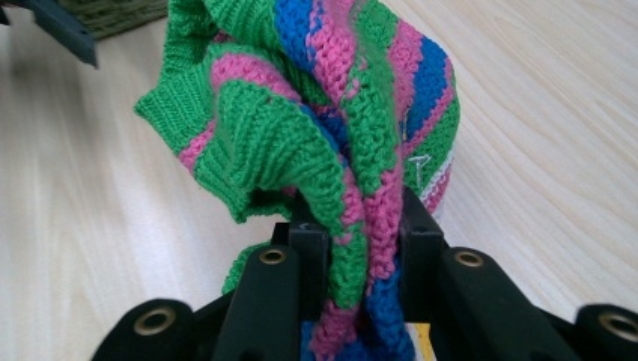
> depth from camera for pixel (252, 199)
Looks like 10 cm.
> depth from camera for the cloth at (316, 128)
Looks like 8 cm.
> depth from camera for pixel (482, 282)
Looks like 6 cm.
